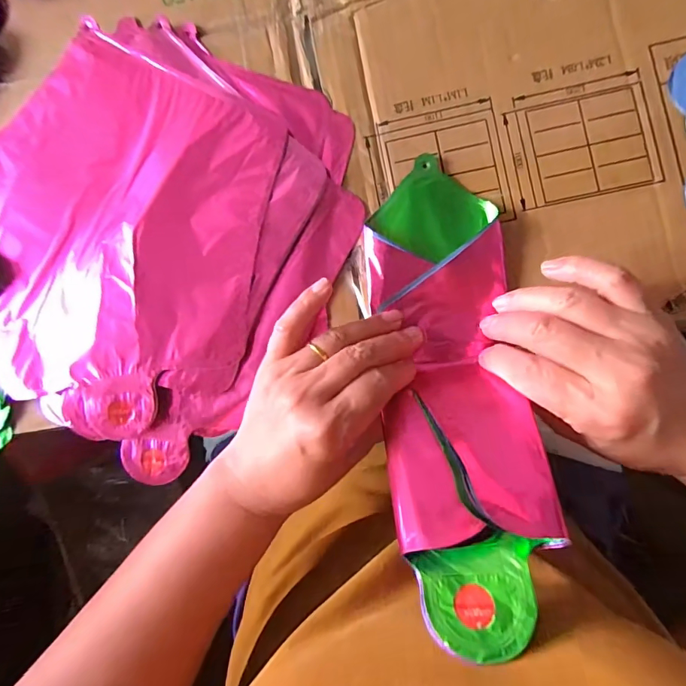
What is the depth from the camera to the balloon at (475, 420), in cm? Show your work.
Edge pixels: (408, 173), (511, 661)
Physical size across the view ~ 27.0 cm
Size in the image = sqrt((511 - 408)**2 + (661 - 173)**2) = 499 px
Focal length ~ 430 px
Distance = focal length * physical size / size in the image = 430 * 27.0 / 499 = 23.3 cm
